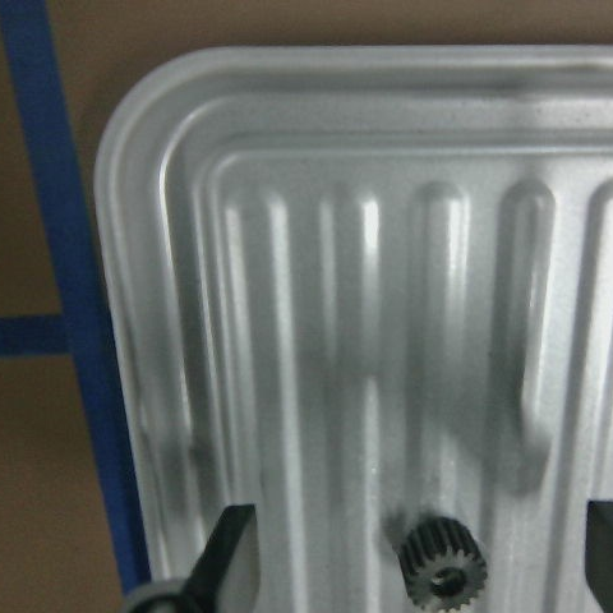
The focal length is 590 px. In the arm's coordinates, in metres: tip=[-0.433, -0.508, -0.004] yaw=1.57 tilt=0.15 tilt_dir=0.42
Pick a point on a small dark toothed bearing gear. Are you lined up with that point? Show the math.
Small dark toothed bearing gear: at (443, 568)
Going straight down, the gripper lands at: (417, 520)
Error right in the image ~ 0.005 m
Error up in the image ~ -0.010 m
Image right, in the arm's axes = (cos(yaw), sin(yaw)) = (cos(1.57), sin(1.57)) = (0.001, 1.000)
Image up, in the arm's axes = (-sin(yaw), cos(yaw)) = (-1.000, 0.001)
Move = error right * image right + error up * image up = 0.005 * (0.001, 1.000) + (-0.010) * (-1.000, 0.001) = (0.010, 0.005) m
Goal = tip + move = (-0.433, -0.508) + (0.010, 0.005) = (-0.423, -0.503) m
Length of the move = sqrt(0.010**2 + 0.005**2) = 0.011 m
Lined up (within 0.02 m)? 0.011 < 0.02, so yes
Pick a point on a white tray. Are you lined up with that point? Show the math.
White tray: at (464, 284)
Going straight down, the gripper lands at: (417, 520)
Error right in the image ~ 0.010 m
Error up in the image ~ 0.065 m
Image right, in the arm's axes = (cos(yaw), sin(yaw)) = (cos(1.57), sin(1.57)) = (0.001, 1.000)
Image up, in the arm's axes = (-sin(yaw), cos(yaw)) = (-1.000, 0.001)
Move = error right * image right + error up * image up = 0.010 * (0.001, 1.000) + 0.065 * (-1.000, 0.001) = (-0.065, 0.010) m
Goal = tip + move = (-0.433, -0.508) + (-0.065, 0.010) = (-0.498, -0.498) m
Length of the move = sqrt((-0.065)**2 + 0.010**2) = 0.066 m
Lined up (within 0.02 m)? 0.066 >= 0.02, so no
